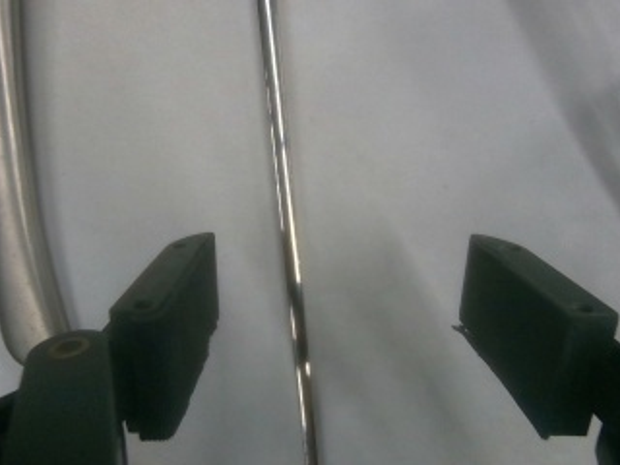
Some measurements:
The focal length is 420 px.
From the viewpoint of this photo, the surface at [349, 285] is thirteen centimetres away.
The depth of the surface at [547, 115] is thirteen centimetres.
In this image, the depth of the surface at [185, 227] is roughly thirteen centimetres.
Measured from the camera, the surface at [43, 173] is thirteen centimetres away.
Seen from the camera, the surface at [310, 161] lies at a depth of thirteen centimetres.
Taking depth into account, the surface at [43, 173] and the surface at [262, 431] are ten centimetres apart.
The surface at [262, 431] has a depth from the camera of thirteen centimetres.
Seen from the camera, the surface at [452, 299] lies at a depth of thirteen centimetres.
